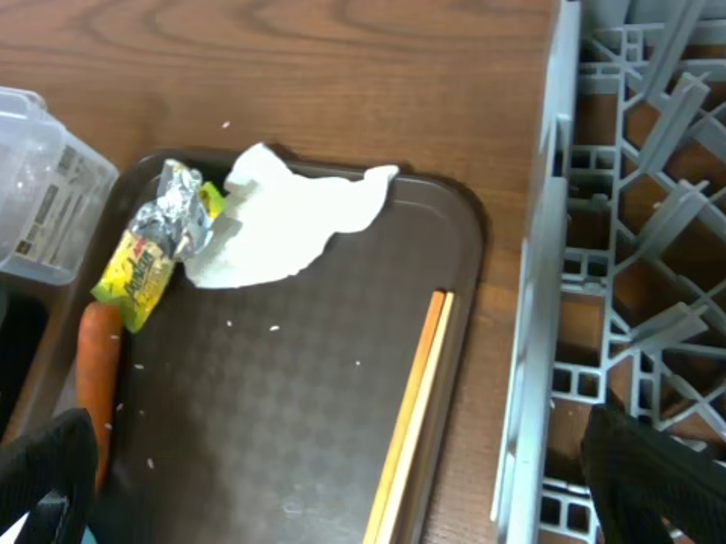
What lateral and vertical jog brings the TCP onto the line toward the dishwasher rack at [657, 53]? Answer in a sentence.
Adjust 6.9 inches right and 2.7 inches up.
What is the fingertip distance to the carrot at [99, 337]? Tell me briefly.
Something like 12.2 inches.
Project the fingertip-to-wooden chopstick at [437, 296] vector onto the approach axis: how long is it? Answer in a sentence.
That'd be 8.0 inches.
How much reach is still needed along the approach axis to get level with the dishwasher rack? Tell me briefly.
9.2 inches.
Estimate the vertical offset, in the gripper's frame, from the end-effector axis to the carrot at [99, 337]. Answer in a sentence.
It's 4.7 inches down in the gripper's frame.
